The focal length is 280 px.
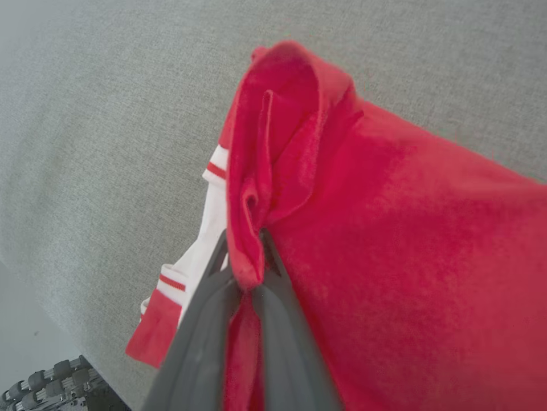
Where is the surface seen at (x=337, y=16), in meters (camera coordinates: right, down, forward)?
(0.041, -0.122, 0.190)

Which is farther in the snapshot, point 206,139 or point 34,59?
point 34,59

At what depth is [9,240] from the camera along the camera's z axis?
0.224m

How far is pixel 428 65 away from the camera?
0.160m

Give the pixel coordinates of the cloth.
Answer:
(432, 240)

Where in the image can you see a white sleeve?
(208, 223)

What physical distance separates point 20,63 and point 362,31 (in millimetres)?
387

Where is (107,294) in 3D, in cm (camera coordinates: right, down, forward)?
(-11.1, 5.9, 17.6)

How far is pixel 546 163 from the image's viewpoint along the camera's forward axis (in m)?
0.127

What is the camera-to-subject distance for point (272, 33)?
201 millimetres

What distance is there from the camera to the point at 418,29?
6.71 inches

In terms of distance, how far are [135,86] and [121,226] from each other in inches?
4.65

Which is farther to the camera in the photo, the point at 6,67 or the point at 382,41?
the point at 6,67

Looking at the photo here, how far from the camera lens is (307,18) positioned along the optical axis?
0.646 feet

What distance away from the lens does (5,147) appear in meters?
0.274

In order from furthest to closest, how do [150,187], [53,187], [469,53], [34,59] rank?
1. [34,59]
2. [53,187]
3. [150,187]
4. [469,53]

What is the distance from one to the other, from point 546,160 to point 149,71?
259mm

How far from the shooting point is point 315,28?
7.54 inches
